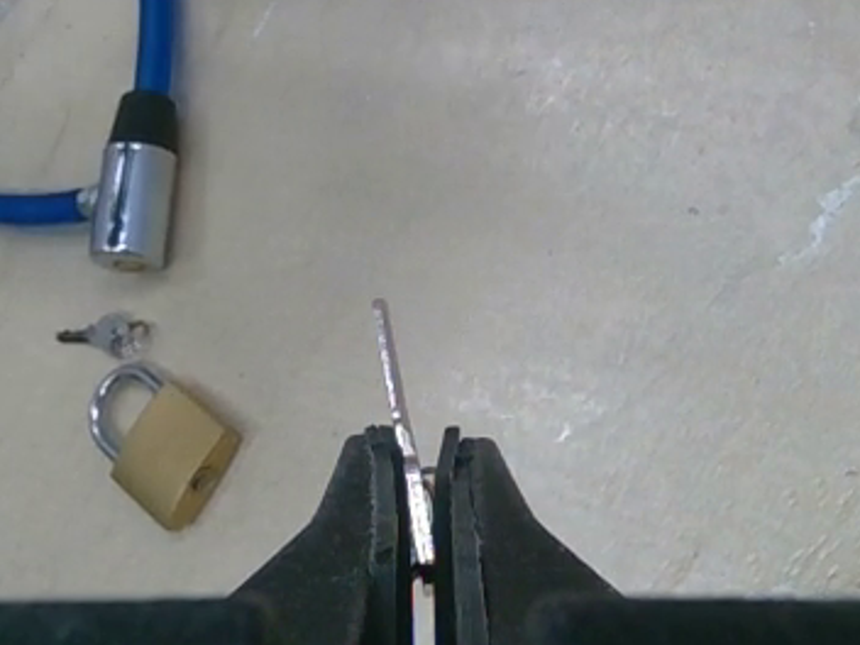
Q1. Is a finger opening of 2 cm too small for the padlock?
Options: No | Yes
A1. Yes

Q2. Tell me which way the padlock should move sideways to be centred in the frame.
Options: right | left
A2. right

